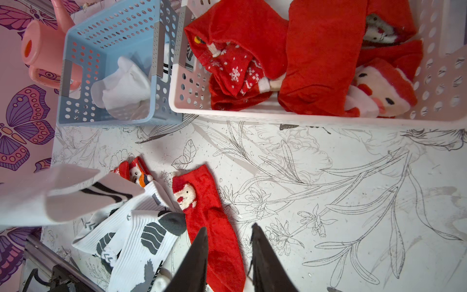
Measured along the approach axis, the fingertips are short of the red Santa sock at (215, 215) by 13 cm.
The red Santa sock at (215, 215) is positioned to the gripper's left.
